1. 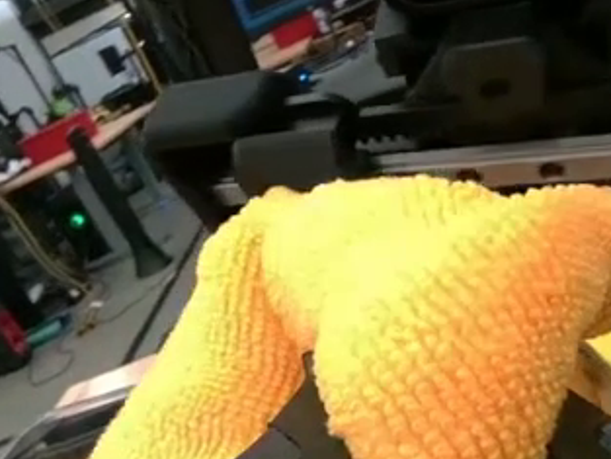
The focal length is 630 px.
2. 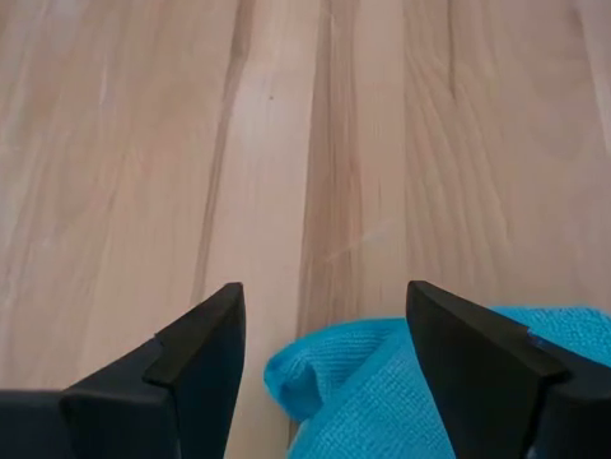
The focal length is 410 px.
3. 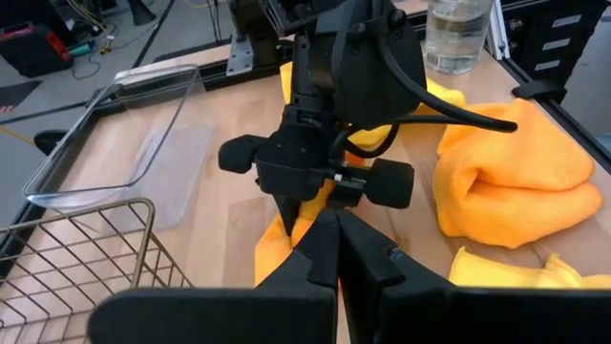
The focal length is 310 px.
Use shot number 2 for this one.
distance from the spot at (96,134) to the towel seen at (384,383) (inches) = 8
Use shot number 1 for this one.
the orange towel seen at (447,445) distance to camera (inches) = 3
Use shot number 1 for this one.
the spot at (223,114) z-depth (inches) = 7
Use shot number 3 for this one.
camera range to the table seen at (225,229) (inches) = 15
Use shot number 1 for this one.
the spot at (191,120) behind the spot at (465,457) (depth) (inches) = 4
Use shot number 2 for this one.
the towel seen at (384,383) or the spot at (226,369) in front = spot at (226,369)
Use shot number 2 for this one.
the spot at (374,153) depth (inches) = 9
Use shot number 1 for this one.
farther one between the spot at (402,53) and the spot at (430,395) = spot at (402,53)
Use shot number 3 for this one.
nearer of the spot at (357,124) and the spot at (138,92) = spot at (357,124)
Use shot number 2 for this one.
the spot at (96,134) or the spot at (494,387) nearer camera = spot at (494,387)
